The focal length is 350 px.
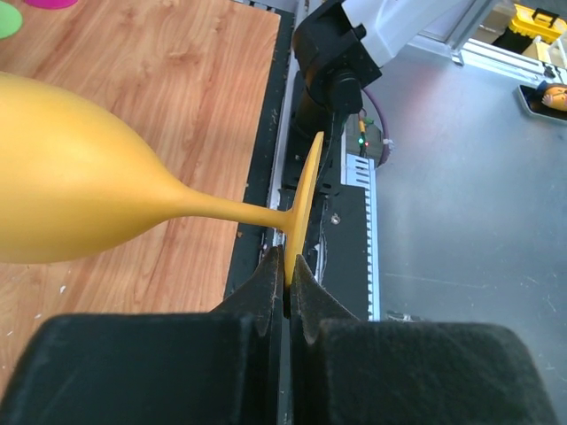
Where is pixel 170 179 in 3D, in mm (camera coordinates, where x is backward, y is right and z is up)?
(-139, -48, 15)

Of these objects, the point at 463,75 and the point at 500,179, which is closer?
the point at 500,179

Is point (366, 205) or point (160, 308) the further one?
point (366, 205)

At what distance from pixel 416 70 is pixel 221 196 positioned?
0.416 m

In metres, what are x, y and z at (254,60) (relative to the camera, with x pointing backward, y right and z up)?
(-0.489, -0.049, 0.220)

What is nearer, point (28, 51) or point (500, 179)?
point (28, 51)

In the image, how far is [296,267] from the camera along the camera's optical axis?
4.67 inches

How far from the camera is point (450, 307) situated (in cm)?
38.0

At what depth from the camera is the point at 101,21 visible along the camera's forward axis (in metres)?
0.451

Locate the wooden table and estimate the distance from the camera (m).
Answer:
(177, 71), 0.443 m

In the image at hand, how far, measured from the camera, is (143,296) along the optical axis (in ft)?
1.014

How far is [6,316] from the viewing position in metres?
0.276

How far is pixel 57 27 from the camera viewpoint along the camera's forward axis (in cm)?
42.7

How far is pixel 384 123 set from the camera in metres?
0.479

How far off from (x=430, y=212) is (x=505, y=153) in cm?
20.5

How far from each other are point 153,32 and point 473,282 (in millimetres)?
521

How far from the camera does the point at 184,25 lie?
48.7 cm

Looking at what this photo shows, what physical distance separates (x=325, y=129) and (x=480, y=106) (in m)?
0.337
